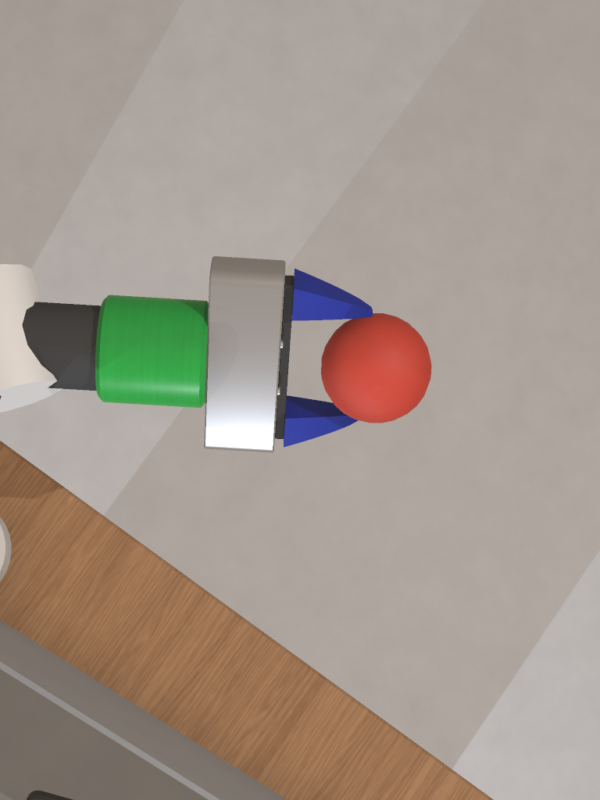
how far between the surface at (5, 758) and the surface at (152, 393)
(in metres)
0.490m
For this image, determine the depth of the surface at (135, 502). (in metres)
1.906m
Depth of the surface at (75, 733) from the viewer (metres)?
1.167m
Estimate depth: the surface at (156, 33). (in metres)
2.015m
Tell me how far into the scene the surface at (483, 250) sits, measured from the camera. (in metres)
1.976m
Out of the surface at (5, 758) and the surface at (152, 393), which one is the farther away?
The surface at (5, 758)
